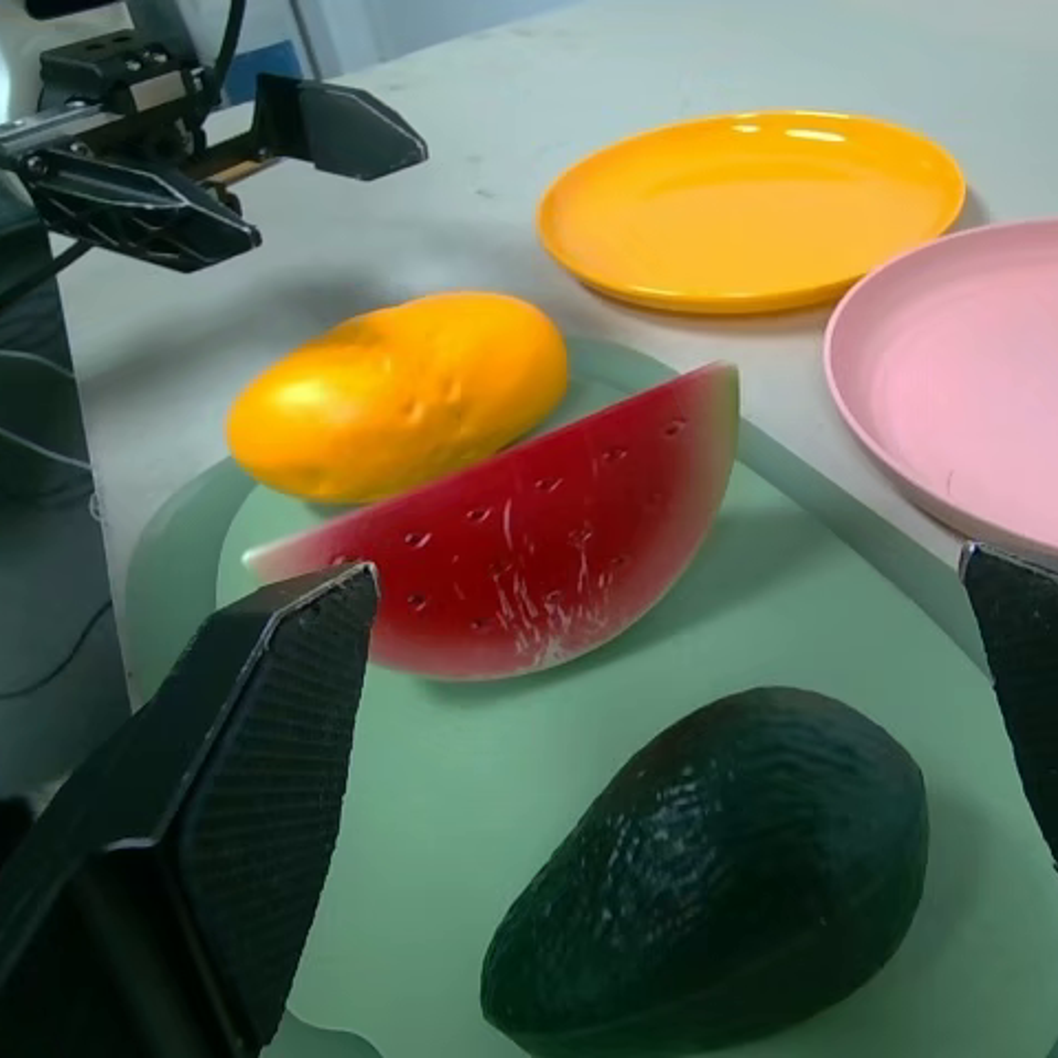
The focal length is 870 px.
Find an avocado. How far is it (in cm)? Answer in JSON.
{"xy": [724, 884], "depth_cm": 13.5}
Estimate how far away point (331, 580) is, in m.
0.09
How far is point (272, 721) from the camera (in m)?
0.07
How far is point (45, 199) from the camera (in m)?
0.25
